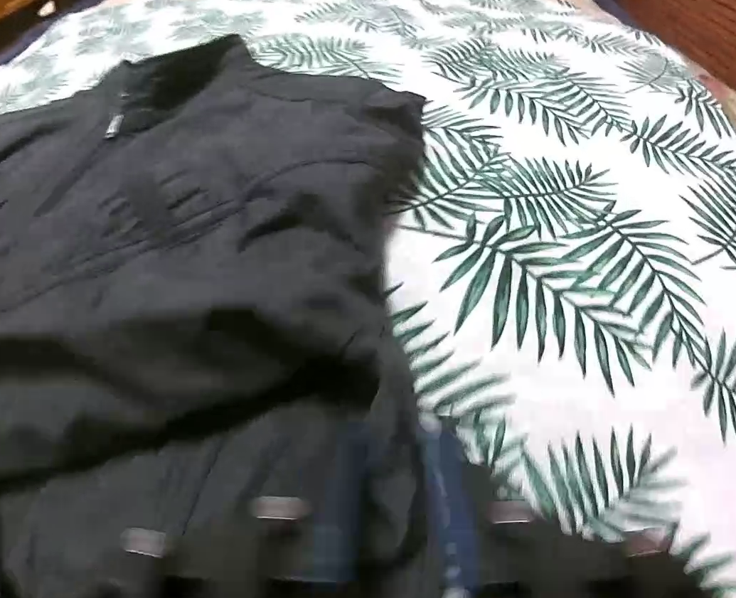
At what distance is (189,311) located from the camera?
147 mm

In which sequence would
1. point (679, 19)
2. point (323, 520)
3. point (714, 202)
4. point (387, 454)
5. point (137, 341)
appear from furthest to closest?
point (679, 19)
point (714, 202)
point (137, 341)
point (387, 454)
point (323, 520)

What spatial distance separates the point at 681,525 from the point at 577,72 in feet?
1.290

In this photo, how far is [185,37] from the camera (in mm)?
479

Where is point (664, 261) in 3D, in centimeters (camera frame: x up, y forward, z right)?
(2.3, 21.1, 17.1)

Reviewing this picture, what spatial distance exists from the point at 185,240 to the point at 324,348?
0.320ft

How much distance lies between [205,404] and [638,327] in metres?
0.199

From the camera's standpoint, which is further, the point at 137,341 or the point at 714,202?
the point at 714,202

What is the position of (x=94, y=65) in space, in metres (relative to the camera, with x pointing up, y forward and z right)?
(0.312, 0.438, -0.368)

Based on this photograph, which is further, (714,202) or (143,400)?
(714,202)

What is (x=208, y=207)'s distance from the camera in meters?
0.202

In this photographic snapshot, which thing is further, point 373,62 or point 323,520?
point 373,62

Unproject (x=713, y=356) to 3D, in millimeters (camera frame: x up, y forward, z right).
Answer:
(-28, 172, 177)

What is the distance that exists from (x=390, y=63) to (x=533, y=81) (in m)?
0.134

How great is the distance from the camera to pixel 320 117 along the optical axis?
0.246m

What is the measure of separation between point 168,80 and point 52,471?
300mm

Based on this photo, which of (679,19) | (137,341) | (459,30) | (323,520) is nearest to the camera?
(323,520)

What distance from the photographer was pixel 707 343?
0.177m

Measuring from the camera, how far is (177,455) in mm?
134

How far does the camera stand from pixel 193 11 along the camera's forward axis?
0.586 m

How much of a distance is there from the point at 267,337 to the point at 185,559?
89 millimetres

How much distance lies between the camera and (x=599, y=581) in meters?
0.054

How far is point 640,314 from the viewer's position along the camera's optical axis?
193mm
